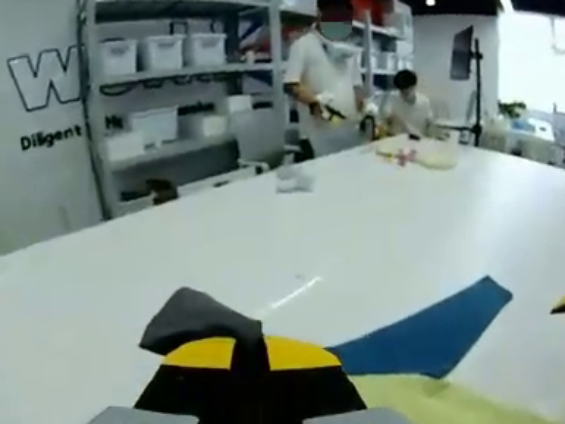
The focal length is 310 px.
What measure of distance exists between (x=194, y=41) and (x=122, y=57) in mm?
533

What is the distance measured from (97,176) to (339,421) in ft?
8.701

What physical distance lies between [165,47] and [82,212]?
1474 millimetres

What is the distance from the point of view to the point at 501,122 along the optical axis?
8.968 ft

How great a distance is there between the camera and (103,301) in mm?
526

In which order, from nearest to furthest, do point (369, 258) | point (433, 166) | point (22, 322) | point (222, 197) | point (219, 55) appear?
point (22, 322) < point (369, 258) < point (222, 197) < point (433, 166) < point (219, 55)

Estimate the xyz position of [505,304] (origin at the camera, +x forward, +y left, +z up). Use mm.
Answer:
(471, -435, -183)

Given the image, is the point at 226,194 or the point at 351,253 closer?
the point at 351,253

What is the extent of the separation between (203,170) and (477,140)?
231.9 centimetres

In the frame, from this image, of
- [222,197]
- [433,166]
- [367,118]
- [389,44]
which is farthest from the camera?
[389,44]

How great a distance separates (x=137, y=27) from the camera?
2062mm

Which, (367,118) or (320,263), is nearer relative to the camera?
(320,263)

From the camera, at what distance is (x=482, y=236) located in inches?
27.93

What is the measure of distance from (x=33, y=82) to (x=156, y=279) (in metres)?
2.186

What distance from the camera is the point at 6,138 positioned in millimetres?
1586

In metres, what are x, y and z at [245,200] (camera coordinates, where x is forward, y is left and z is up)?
(1.006, 0.119, 0.038)

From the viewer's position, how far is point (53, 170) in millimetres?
1937

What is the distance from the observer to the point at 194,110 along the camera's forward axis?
2.680 metres

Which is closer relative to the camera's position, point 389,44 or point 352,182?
point 352,182

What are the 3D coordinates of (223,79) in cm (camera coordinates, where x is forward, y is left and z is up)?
(279.2, 55.5, 127.7)

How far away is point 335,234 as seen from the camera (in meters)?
0.781

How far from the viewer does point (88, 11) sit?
51.41 inches

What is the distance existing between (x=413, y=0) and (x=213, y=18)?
4.085m
